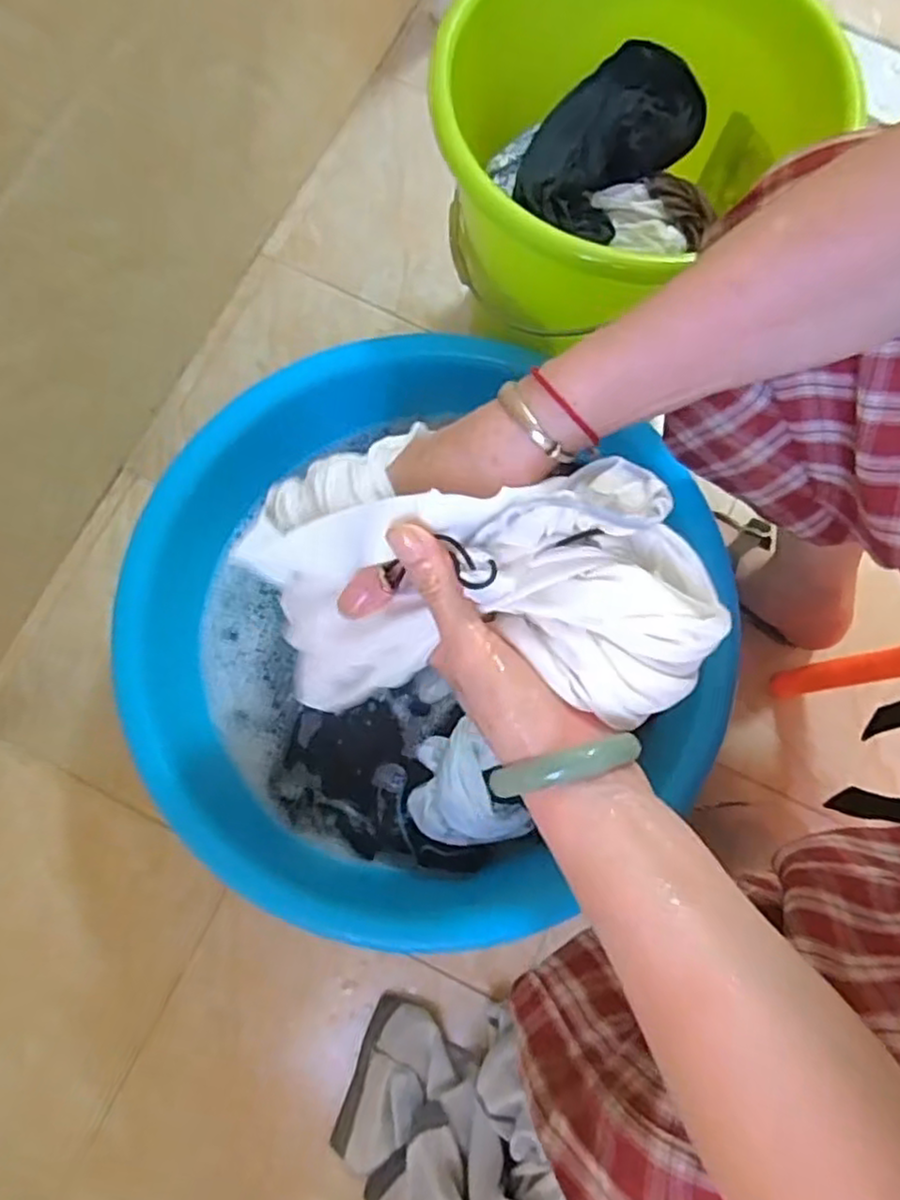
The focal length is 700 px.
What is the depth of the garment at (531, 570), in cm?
33.0
